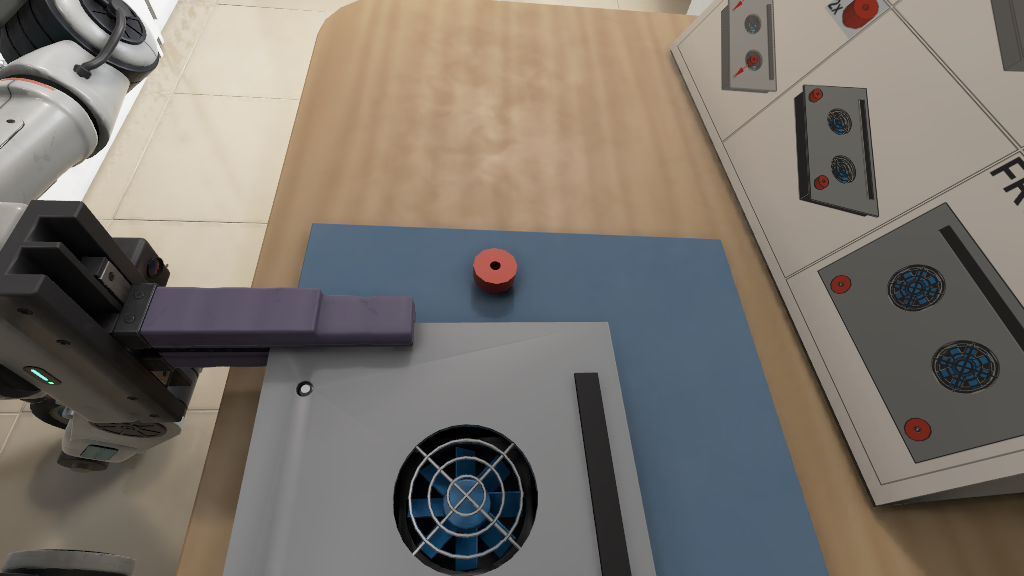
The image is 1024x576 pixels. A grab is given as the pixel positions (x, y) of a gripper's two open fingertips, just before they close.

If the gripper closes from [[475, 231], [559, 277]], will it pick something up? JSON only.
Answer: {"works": false, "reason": "misses"}

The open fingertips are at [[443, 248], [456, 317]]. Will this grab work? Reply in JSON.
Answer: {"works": false, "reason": "misses"}

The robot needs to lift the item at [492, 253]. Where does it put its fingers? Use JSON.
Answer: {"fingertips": [[455, 272], [530, 281]]}

